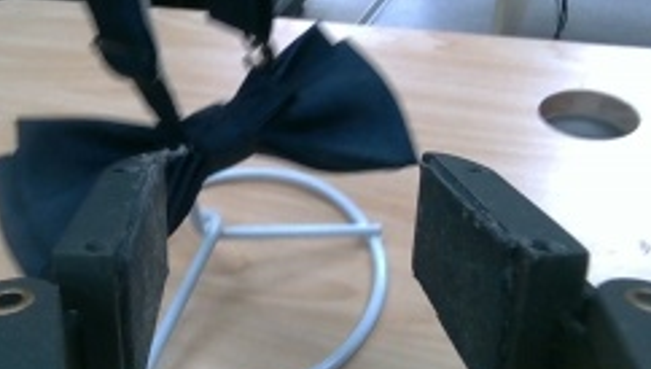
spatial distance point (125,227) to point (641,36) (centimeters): 194.1
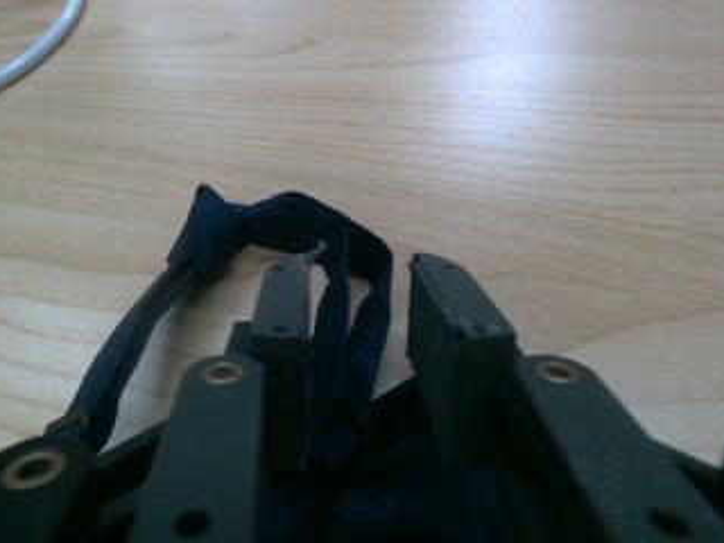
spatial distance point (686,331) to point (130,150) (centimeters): 17.0
